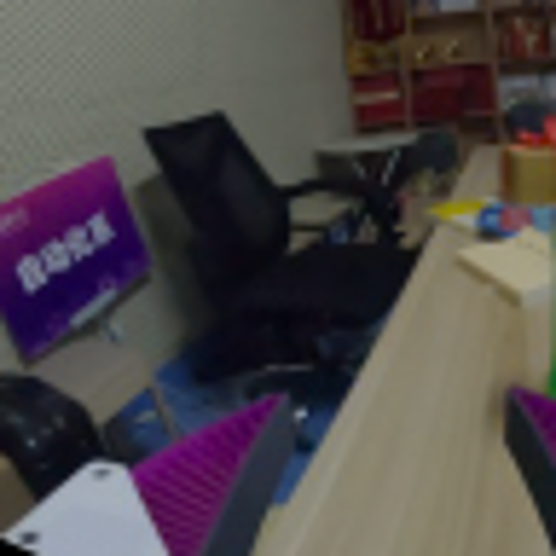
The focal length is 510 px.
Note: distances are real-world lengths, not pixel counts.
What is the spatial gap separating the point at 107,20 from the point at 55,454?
1.270m

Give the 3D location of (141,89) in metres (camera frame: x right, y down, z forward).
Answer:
(-0.497, -0.619, 1.625)

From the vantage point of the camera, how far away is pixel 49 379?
3.895ft

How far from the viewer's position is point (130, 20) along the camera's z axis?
1509 mm

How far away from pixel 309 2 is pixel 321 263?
1823mm

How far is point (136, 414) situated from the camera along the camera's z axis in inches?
66.39

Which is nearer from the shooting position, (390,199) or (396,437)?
(396,437)

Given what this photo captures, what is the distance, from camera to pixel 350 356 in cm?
177.0

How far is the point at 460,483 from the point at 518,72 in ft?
10.431

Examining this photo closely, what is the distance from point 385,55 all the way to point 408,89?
28.3cm

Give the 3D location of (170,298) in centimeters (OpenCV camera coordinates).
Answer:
(-40.7, 8.3, 187.8)

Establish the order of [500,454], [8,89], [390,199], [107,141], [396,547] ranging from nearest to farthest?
[396,547] → [500,454] → [8,89] → [107,141] → [390,199]

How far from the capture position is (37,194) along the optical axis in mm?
1288

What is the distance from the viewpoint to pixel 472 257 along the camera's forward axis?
685 mm

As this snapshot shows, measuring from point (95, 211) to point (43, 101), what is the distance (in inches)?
14.32

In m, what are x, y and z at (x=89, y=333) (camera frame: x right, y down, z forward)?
(-0.602, 0.187, 1.518)

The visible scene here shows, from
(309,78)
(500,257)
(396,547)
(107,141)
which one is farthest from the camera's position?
(309,78)

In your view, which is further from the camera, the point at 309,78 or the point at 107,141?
the point at 309,78

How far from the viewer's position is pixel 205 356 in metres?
1.904

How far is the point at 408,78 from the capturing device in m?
3.013

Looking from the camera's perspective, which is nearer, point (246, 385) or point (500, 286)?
point (500, 286)

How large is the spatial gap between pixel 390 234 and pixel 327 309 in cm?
56.5

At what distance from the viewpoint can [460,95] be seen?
2.925 meters
